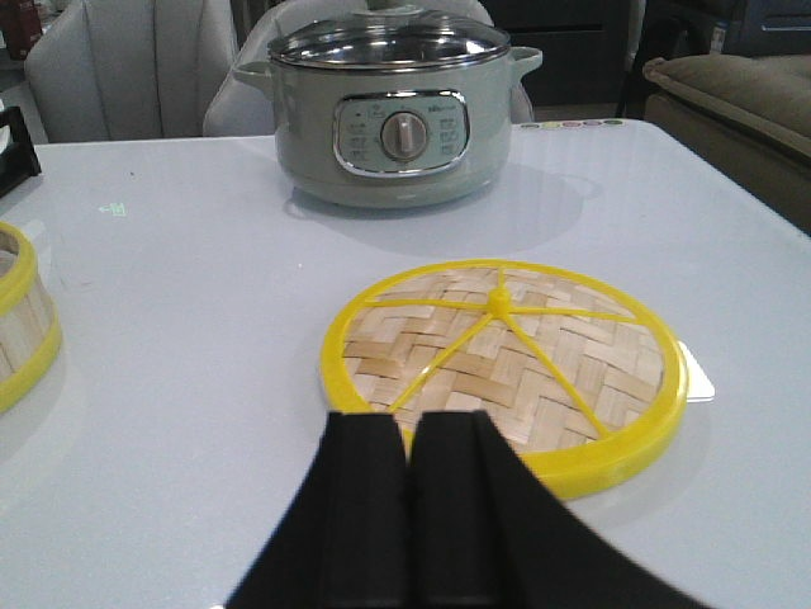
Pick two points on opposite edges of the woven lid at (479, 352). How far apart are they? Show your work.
Actual span ~ 21.4 cm
Edge pixels: (349, 305), (675, 423)
Span in pixels = sqrt((675 - 349)**2 + (423 - 305)**2) = 347 px
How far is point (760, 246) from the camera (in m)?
0.532
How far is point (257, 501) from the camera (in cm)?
31.3
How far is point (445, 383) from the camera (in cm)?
33.9
